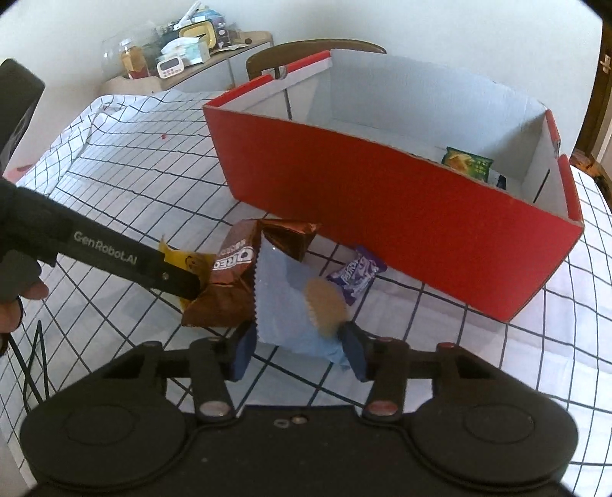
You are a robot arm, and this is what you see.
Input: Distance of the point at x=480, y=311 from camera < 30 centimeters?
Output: yes
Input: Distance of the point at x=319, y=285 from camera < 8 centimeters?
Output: no
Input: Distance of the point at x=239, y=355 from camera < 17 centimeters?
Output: yes
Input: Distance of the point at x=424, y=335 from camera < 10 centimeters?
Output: no
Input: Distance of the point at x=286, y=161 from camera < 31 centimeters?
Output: yes
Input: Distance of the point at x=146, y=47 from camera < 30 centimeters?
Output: no
